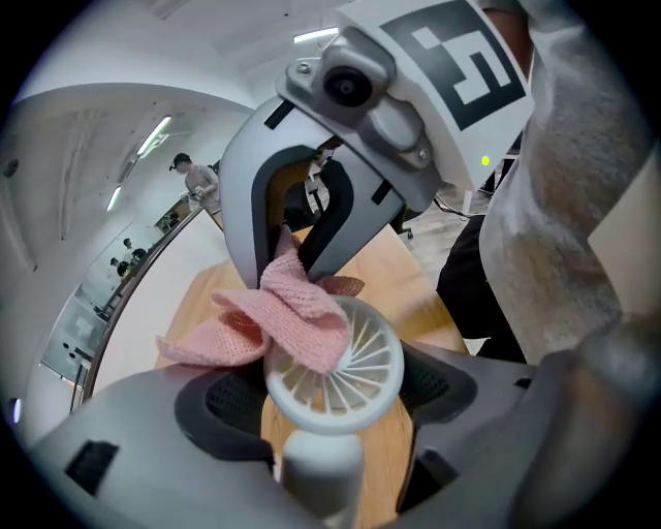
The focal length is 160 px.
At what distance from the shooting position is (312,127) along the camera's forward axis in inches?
3.08

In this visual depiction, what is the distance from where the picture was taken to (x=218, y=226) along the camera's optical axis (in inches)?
40.72

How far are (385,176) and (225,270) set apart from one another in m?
0.771

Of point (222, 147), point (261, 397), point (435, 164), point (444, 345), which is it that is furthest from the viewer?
point (222, 147)

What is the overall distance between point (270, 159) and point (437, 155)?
108mm

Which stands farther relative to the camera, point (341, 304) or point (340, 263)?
point (340, 263)

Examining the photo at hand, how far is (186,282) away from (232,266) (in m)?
0.351

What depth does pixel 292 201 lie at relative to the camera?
90.9 centimetres

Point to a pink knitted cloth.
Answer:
(280, 321)

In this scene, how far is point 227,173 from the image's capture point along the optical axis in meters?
0.083

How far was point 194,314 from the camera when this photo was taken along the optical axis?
1.663ft

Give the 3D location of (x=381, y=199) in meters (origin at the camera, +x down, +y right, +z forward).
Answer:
(-0.049, 0.037, 0.102)

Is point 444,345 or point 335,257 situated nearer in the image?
point 335,257

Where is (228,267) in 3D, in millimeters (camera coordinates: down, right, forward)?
(-10, -474, 665)

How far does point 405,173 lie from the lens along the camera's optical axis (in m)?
0.093

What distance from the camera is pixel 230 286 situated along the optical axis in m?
0.546

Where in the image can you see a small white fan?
(352,417)

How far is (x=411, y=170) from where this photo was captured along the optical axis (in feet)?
0.300

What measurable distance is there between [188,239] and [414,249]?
5.976ft
